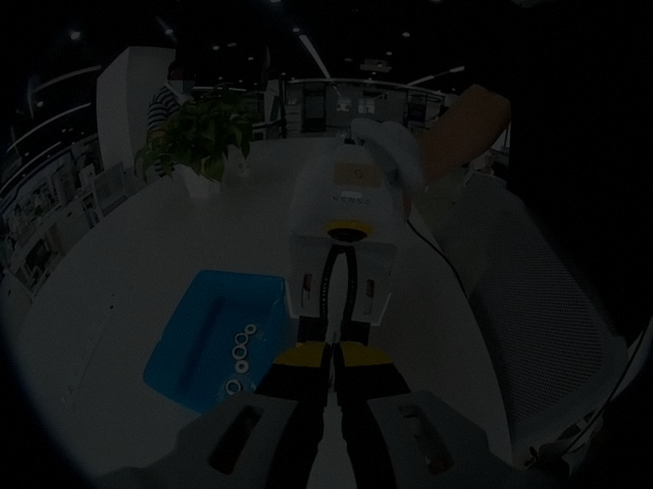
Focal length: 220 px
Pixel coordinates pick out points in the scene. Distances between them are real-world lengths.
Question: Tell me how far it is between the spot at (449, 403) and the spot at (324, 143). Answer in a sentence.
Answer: The Euclidean distance from the spot at (449, 403) to the spot at (324, 143) measures 148.0 cm.

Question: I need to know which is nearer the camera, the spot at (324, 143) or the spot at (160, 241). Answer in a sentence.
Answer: Between the spot at (324, 143) and the spot at (160, 241), the one that comes first in depth is the spot at (160, 241).

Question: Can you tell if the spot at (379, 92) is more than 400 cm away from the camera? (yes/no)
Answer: Yes

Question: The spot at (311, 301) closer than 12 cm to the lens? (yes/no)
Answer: No

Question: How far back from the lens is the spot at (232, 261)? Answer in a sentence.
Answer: The estimated depth of the spot at (232, 261) from the camera is 34.2 cm.

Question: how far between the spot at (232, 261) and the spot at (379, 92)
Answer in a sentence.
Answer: In the real scene, the spot at (232, 261) and the spot at (379, 92) are separated by 645.2 cm, point to point.

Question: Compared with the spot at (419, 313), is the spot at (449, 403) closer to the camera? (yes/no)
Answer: Yes

